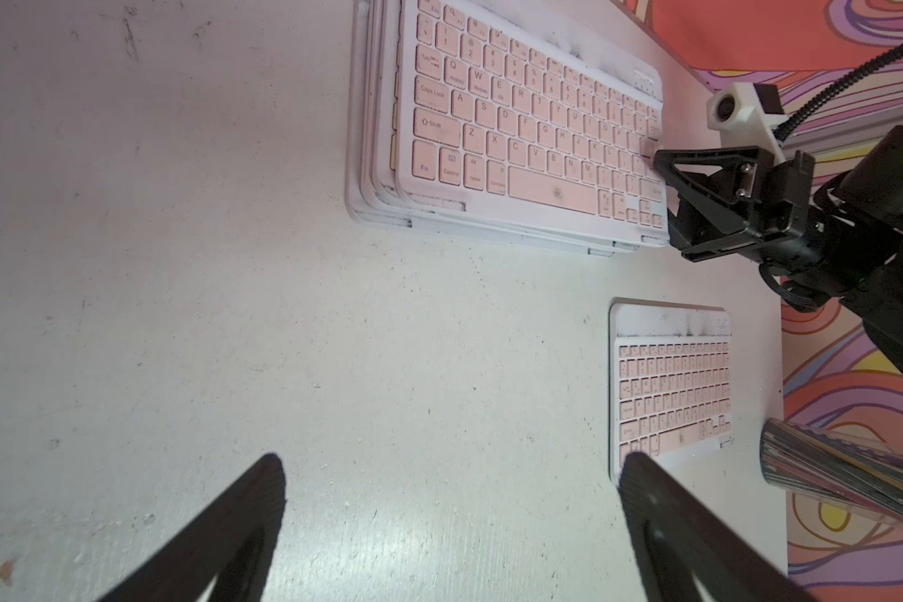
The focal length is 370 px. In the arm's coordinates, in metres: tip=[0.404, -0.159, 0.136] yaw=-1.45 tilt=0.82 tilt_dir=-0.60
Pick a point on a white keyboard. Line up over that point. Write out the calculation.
White keyboard: at (671, 379)
Going straight down, the gripper lands at: (320, 392)
Gap right in the image ≈ 0.357 m
Gap up in the image ≈ -0.028 m (measured parallel to the ground, though from here the point appears above the landing spot)
Image right, in the arm's axes = (cos(yaw), sin(yaw)) = (cos(-1.45), sin(-1.45)) = (0.121, -0.993)
Image up, in the arm's axes = (-sin(yaw), cos(yaw)) = (0.993, 0.121)
Move = gap right * image right + gap up * image up = 0.357 * (0.121, -0.993) + (-0.028) * (0.993, 0.121) = (0.015, -0.358) m
Target = tip + move = (0.404, -0.159) + (0.015, -0.358) = (0.419, -0.517) m
Length of the move = sqrt(0.015^2 + (-0.358)^2) = 0.358 m
Already lined up (within 0.02 m)? 0.358 >= 0.02, so no
